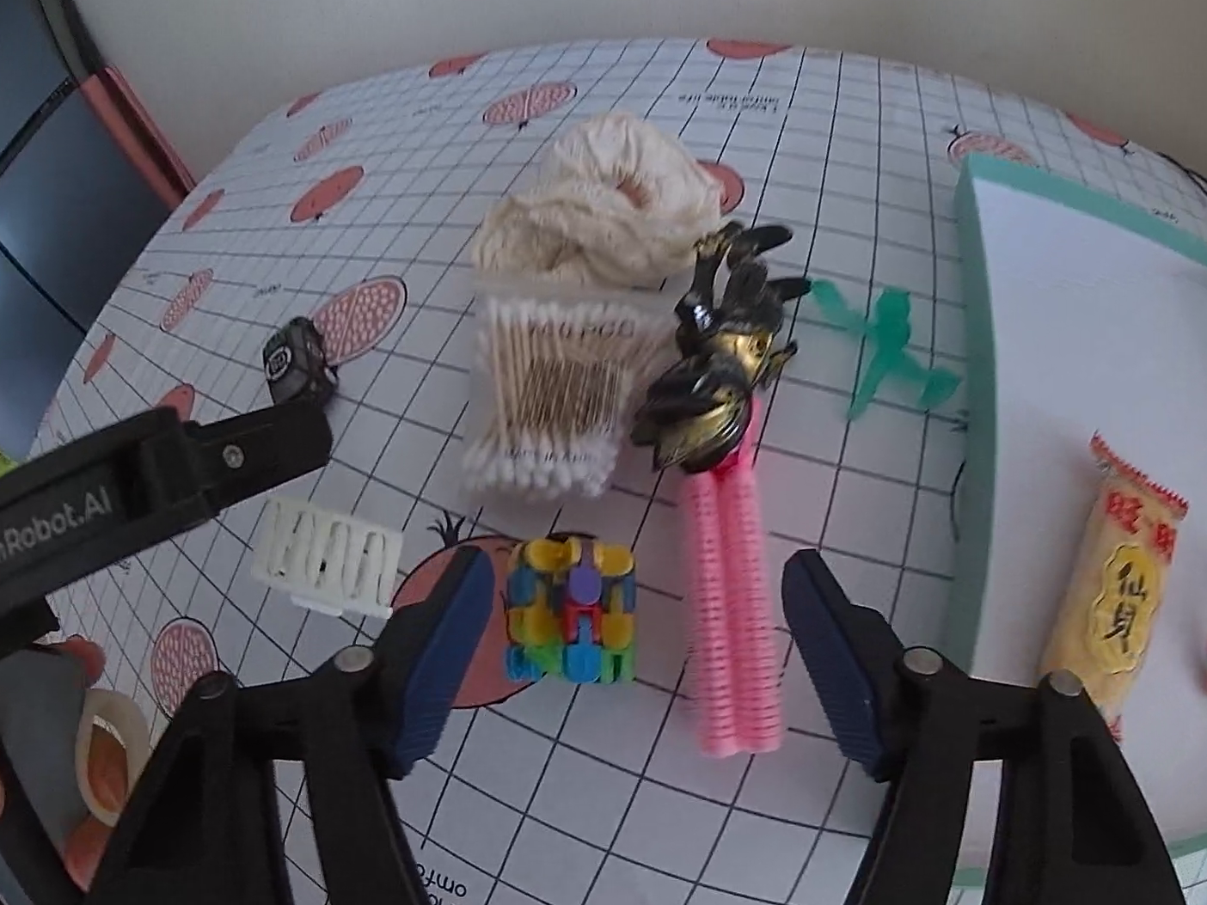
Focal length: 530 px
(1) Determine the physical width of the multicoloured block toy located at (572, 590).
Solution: Approximately 3.4 centimetres.
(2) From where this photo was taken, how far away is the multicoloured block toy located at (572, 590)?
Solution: 12.7 centimetres, roughly.
